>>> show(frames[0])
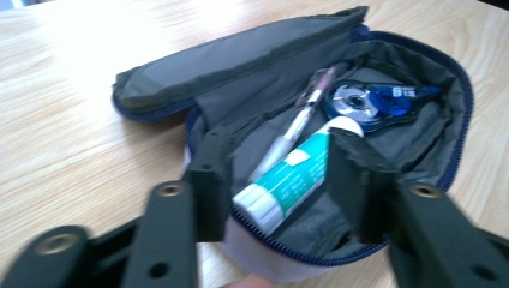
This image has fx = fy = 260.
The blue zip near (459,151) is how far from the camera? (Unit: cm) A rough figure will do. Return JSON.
{"value_cm": 15}
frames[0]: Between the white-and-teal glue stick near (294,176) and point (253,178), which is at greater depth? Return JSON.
{"value": "point (253,178)"}
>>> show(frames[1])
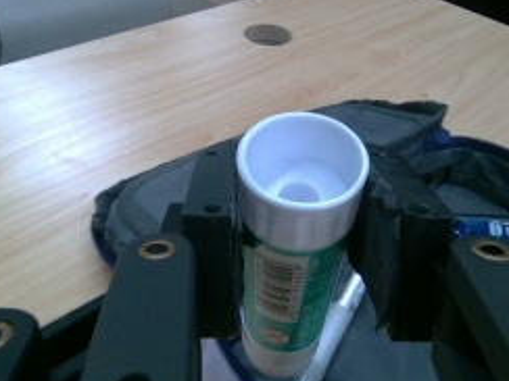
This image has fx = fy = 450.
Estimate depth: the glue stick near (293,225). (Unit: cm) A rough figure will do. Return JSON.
{"value_cm": 9}
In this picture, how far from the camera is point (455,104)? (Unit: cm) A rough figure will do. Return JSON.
{"value_cm": 38}
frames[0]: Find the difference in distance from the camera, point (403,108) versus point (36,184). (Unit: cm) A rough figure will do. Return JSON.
{"value_cm": 4}
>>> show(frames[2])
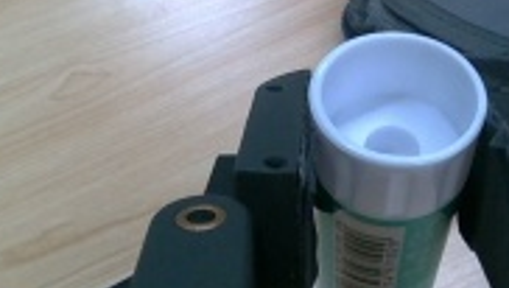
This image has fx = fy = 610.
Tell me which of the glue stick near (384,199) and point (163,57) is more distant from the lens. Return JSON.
{"value": "point (163,57)"}
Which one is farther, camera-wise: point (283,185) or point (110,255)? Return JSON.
{"value": "point (110,255)"}
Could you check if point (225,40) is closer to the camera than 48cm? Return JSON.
{"value": true}
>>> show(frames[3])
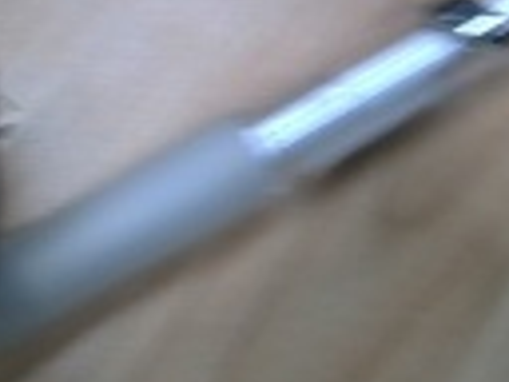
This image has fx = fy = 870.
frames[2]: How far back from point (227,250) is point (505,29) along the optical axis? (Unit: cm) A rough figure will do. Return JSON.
{"value_cm": 10}
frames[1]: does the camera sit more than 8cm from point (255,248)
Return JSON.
{"value": true}
